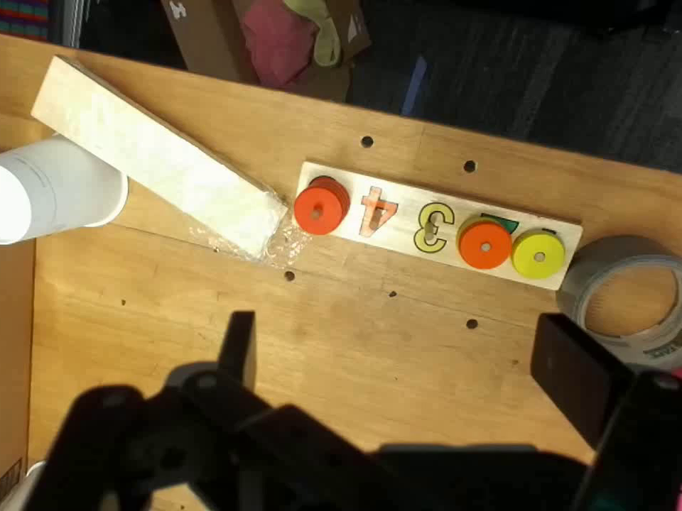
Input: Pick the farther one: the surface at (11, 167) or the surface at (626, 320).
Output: the surface at (626, 320)
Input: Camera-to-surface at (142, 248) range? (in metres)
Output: 0.465m
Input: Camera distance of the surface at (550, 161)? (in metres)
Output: 0.396m
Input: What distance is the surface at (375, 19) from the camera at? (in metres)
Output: 1.291m
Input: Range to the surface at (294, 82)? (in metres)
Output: 1.306m
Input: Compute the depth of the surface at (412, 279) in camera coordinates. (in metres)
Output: 0.438m
